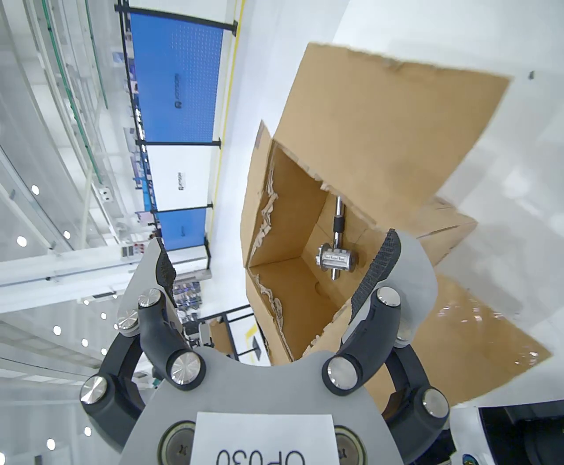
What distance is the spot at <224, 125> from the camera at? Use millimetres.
approx. 3032 millimetres
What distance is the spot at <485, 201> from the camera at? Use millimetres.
approx. 218 millimetres
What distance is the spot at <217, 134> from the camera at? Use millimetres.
approx. 3128 millimetres
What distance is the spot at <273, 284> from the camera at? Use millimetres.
approx. 490 millimetres
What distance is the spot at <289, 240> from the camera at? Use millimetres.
approx. 503 millimetres
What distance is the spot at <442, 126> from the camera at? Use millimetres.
approx. 137 millimetres
